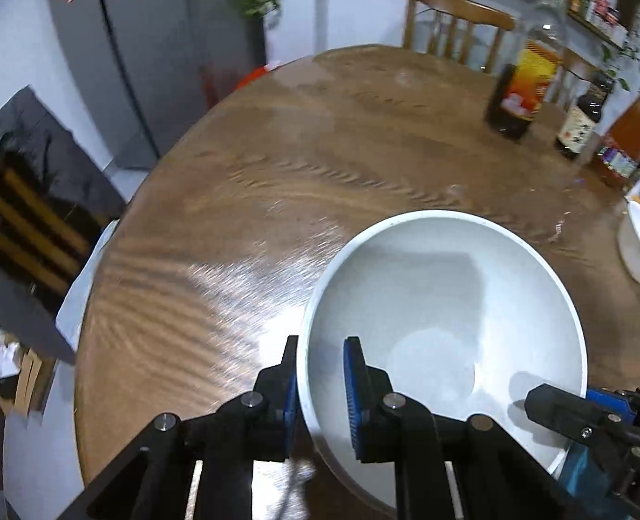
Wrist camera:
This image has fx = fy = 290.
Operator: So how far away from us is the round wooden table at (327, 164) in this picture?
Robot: 23.2 centimetres
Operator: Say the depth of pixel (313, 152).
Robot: 24.0 centimetres
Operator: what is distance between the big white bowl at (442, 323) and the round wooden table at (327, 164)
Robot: 15.7 centimetres
